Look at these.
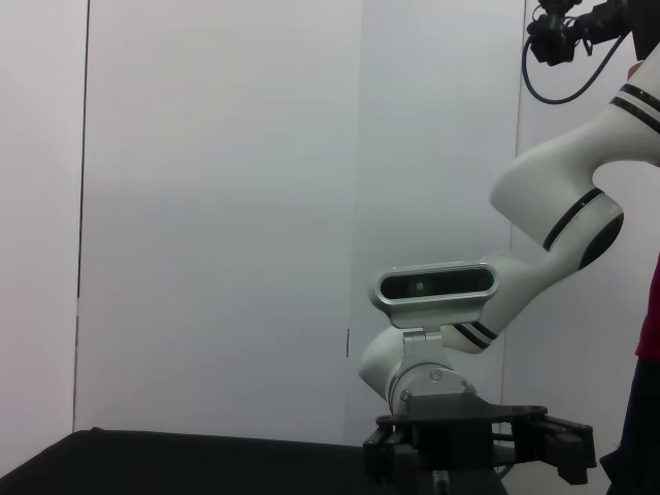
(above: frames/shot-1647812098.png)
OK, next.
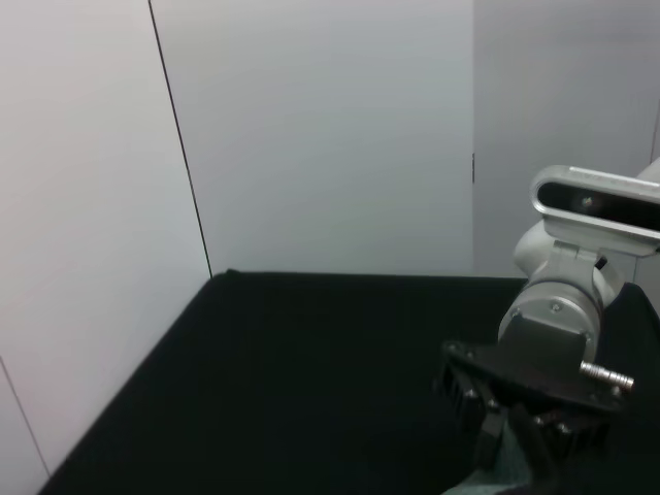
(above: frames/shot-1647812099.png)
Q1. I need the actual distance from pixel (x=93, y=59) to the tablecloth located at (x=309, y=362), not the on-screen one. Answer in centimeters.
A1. 40.6

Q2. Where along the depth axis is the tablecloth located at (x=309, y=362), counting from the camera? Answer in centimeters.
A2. 72.7

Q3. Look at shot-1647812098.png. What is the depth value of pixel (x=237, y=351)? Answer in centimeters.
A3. 90.3

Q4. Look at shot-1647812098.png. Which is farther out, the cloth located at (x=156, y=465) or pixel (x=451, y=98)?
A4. pixel (x=451, y=98)

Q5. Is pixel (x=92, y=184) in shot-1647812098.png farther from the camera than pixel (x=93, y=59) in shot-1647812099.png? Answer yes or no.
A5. Yes

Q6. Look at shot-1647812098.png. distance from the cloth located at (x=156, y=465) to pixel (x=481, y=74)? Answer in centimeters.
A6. 68.5

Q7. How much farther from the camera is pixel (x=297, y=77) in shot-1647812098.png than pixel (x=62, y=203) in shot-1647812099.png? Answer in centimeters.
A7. 27.1

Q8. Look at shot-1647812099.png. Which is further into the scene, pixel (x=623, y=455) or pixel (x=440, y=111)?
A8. pixel (x=440, y=111)

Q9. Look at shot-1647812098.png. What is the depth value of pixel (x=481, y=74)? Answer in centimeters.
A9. 90.5

